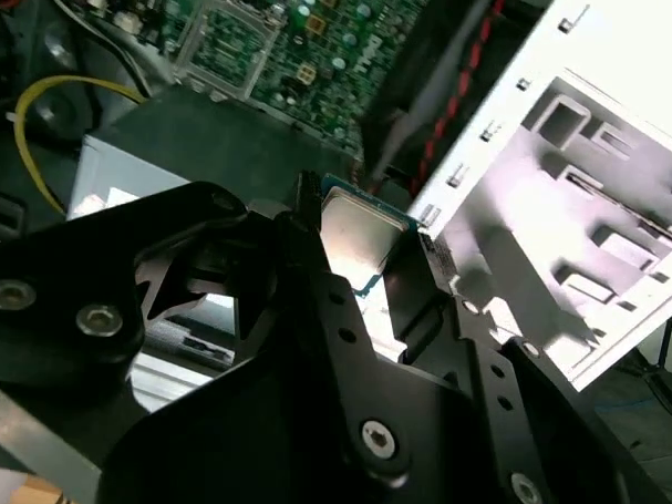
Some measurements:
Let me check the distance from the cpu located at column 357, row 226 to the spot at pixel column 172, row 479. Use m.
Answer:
0.110
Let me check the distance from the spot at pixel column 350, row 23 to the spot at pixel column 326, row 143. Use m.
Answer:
0.086
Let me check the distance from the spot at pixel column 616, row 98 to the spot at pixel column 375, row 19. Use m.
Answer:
0.188
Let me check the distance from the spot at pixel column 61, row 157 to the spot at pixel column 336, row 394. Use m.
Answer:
0.363
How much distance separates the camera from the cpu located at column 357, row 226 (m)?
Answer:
0.152
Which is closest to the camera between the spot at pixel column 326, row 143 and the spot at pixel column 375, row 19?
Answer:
spot at pixel column 375, row 19
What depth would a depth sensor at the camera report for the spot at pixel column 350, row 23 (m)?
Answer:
0.293
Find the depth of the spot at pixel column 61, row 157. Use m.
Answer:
0.341
